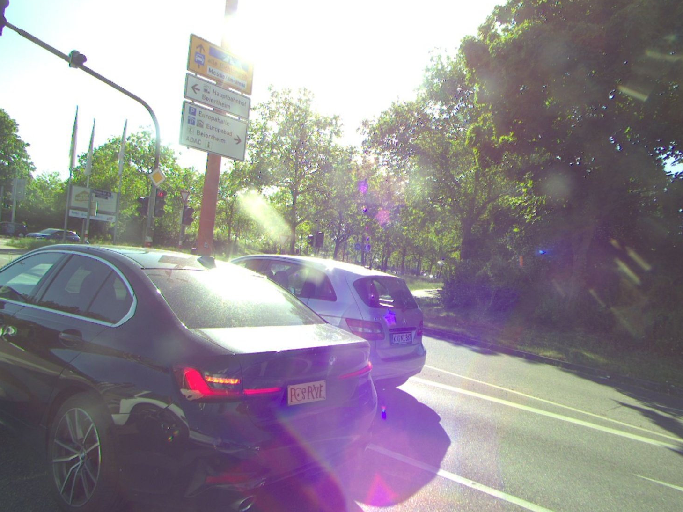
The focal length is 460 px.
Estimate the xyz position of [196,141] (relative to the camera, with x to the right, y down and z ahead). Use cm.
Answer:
(-396, -302, 1308)

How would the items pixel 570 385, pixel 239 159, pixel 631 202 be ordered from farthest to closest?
1. pixel 239 159
2. pixel 631 202
3. pixel 570 385

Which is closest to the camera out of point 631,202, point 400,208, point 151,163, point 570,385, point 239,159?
point 570,385

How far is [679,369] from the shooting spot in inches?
402

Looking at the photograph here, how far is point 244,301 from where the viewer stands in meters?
3.01

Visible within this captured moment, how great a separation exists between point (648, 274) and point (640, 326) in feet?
8.50

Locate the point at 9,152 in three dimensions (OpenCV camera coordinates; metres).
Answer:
(-38.29, -11.40, 56.27)

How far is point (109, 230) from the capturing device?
72259 millimetres

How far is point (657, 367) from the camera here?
10.3 m

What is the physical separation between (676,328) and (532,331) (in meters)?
3.60

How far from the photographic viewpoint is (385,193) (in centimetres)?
3202

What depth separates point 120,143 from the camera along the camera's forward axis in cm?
3640

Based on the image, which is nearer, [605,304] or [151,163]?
[605,304]

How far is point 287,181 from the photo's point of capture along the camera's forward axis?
3854 centimetres

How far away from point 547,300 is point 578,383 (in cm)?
632

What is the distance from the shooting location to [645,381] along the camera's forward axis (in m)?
9.01

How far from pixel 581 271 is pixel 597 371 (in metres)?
3.98

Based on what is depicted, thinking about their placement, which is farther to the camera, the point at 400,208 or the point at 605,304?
the point at 400,208

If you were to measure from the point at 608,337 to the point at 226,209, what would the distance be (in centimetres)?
4834

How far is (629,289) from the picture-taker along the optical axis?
12680 millimetres

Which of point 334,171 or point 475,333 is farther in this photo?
point 334,171

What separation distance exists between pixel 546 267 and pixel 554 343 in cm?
518

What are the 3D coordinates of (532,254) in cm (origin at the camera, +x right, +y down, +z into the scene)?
(747, -7, 1765)
